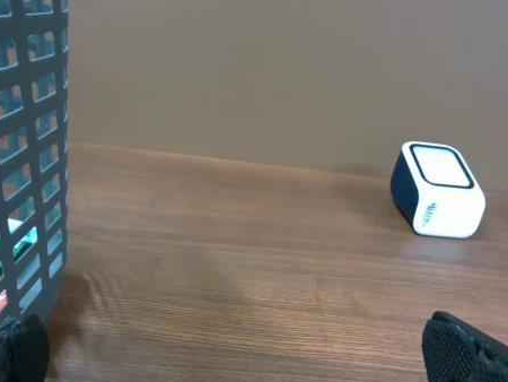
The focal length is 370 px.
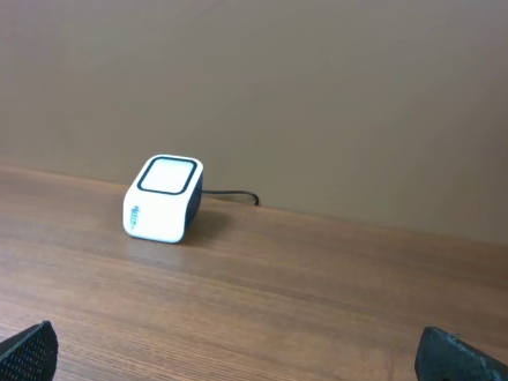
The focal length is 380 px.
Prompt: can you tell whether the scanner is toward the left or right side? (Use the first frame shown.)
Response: Right.

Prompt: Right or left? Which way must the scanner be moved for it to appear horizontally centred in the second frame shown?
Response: Right.

